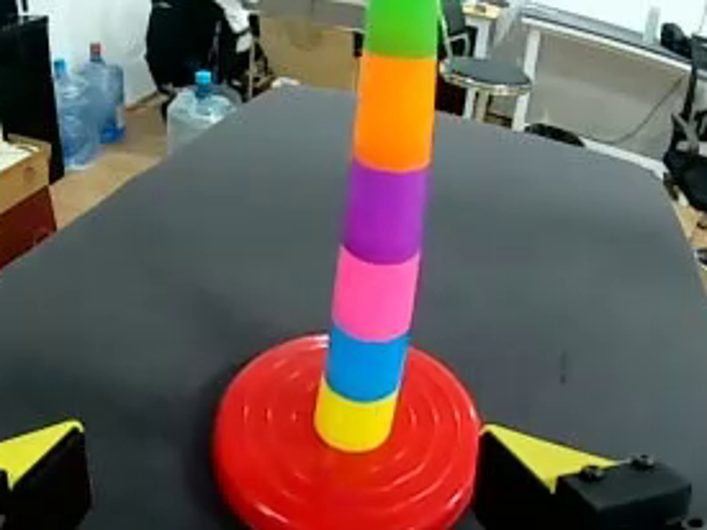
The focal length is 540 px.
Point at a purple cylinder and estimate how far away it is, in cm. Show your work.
Location: (384, 199)
Edges: (380, 264), (389, 174)
Size in pixels = √((389 − 380)² + (264 − 174)²) = 90 px
True size ≈ 4.1 cm
Distance from the camera = focal length × true size ÷ size in pixels = 540 × 4.1 ÷ 90 = 24.6 cm
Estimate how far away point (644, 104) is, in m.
2.585
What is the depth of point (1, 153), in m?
1.571
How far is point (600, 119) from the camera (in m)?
2.749
